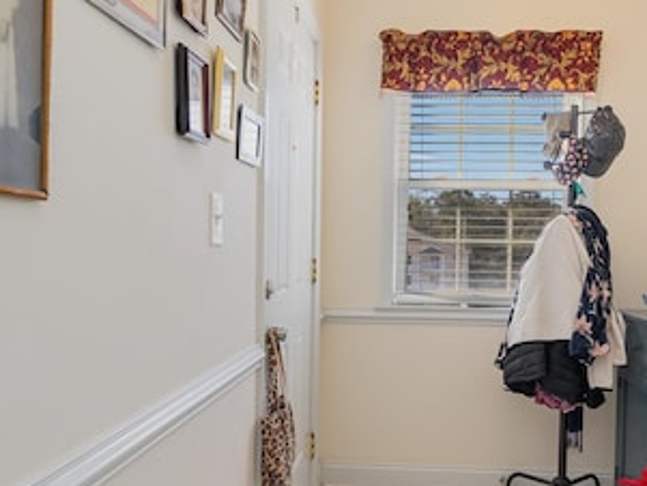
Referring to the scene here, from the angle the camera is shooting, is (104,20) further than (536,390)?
No

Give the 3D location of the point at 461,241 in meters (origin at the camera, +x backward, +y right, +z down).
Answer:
(-3.18, 0.68, 0.00)

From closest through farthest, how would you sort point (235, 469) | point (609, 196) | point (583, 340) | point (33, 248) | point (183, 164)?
point (33, 248) → point (183, 164) → point (235, 469) → point (583, 340) → point (609, 196)

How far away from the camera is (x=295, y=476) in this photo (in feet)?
8.81

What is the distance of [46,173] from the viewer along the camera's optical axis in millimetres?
895

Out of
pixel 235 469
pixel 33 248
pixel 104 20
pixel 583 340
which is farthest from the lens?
pixel 583 340

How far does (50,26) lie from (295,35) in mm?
1772

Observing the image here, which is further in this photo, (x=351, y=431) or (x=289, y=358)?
(x=351, y=431)

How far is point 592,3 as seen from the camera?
10.0 ft

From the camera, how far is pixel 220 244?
1650mm

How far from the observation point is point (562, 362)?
8.25 feet

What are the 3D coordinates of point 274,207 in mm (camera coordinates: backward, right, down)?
(-2242, -157, -116)

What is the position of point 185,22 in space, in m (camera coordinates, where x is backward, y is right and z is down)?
(-1.41, -0.28, -0.45)

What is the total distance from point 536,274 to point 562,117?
74cm

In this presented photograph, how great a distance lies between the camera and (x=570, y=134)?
275cm

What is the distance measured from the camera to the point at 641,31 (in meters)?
3.01

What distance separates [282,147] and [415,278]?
1.13 meters

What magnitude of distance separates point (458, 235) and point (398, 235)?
294mm

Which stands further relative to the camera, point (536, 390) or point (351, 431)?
point (351, 431)

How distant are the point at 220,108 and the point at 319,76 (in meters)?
1.59

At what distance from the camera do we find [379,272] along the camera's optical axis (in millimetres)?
3204

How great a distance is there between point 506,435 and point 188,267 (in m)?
2.20

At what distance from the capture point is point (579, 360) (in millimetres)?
2486
